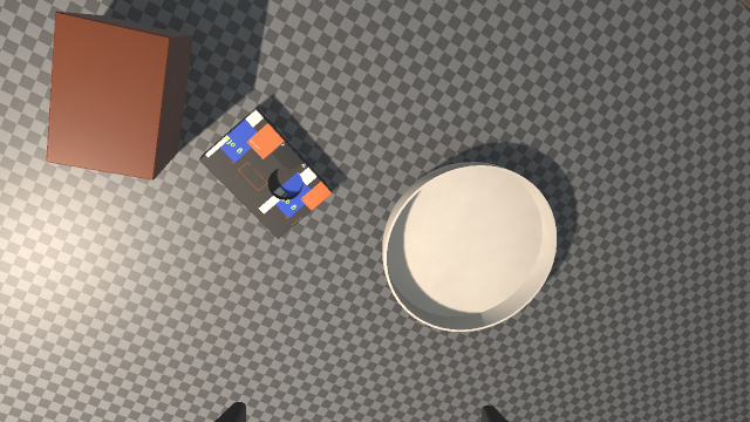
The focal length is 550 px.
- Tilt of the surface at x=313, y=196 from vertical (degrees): 90 deg
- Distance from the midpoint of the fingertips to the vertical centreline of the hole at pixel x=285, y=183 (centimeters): 2.1cm
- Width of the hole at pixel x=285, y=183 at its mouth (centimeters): 2.4cm
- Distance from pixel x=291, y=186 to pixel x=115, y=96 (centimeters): 13.7cm
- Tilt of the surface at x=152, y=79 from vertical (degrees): 90 deg
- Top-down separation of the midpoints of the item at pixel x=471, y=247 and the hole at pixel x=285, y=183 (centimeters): 15.0cm
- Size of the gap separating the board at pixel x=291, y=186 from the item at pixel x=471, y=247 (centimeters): 4.8cm
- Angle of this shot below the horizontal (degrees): 70 deg
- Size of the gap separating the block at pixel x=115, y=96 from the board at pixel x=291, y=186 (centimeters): 1.6cm
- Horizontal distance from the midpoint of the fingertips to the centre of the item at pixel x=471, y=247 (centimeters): 13.3cm
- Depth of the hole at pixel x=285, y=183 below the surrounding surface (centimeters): 0.9cm
